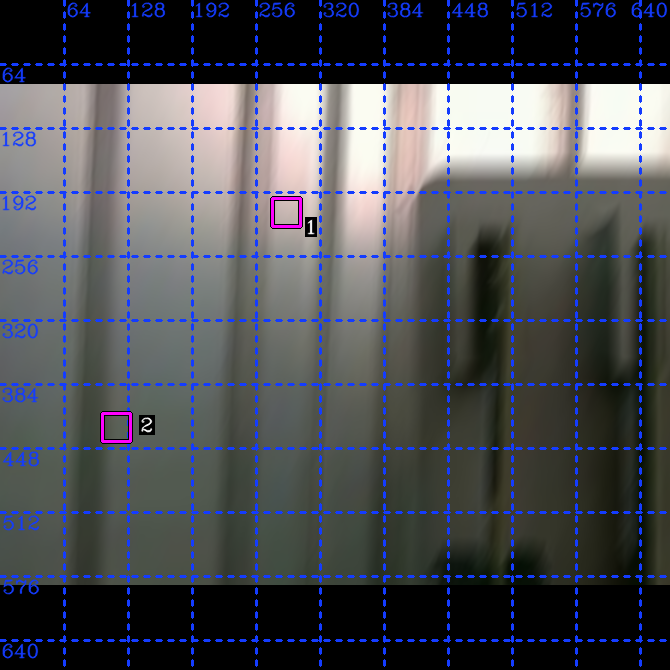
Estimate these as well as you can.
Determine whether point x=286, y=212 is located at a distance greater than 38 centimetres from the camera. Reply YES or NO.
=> NO
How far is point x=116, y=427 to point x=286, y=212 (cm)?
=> about 7.2 centimetres
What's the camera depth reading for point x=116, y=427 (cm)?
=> about 20.9 centimetres
